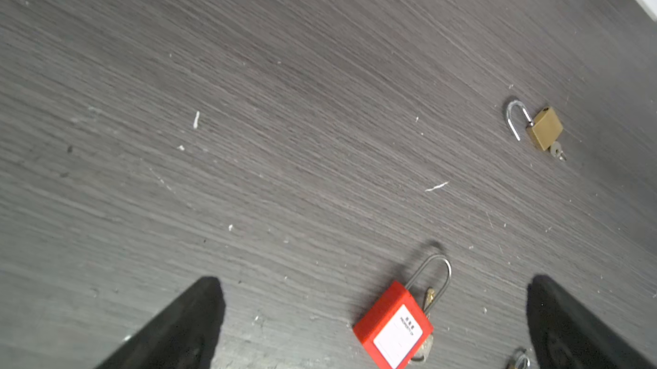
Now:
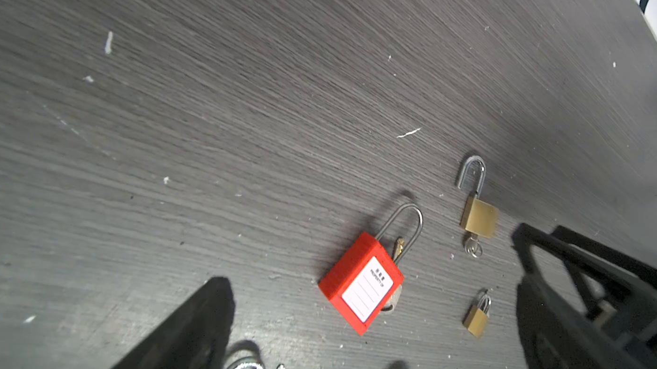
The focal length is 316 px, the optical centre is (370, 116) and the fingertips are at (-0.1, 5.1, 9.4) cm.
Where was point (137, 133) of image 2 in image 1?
[212, 189]
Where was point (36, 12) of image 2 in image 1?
[151, 101]
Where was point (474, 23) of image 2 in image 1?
[498, 83]
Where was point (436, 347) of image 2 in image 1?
out of view
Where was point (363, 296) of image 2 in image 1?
[394, 343]
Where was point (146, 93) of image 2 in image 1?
[220, 157]
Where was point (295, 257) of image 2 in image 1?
[332, 301]
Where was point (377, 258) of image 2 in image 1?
[406, 306]
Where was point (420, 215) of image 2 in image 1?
[448, 265]
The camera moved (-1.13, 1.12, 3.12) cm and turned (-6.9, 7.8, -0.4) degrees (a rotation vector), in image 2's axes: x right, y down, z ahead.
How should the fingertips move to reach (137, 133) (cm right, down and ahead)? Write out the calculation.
Same point in image 1: (212, 189)
Lens distortion: small, but non-square pixels can throw off triangulation
Depth by eye ≈ 15.8 cm
Right of the camera = (x - centre x) * depth / focal length = (137 - 370) * 15.8 / 316 = -11.7 cm
Down from the camera = (y - centre y) * depth / focal length = (133 - 116) * 15.8 / 316 = 0.9 cm
From the fingertips = (right, down, depth) - fingertips = (-11.7, 0.9, 15.8) - (-0.1, 5.1, 9.4) = (-11.6, -4.2, 6.4) cm
Would closing now pinch that exact spot? no
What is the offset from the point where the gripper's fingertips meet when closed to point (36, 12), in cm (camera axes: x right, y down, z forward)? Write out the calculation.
Same point in image 1: (151, 101)
Lens distortion: small, but non-square pixels can throw off triangulation
Depth by eye ≈ 13.8 cm
Right of the camera ≈ -14.7 cm
Down from the camera ≈ -4.2 cm
From the fingertips = (right, down, depth) - fingertips = (-14.7, -4.2, 13.8) - (-0.1, 5.1, 9.4) = (-14.6, -9.3, 4.4) cm
Would closing now pinch that exact spot? no
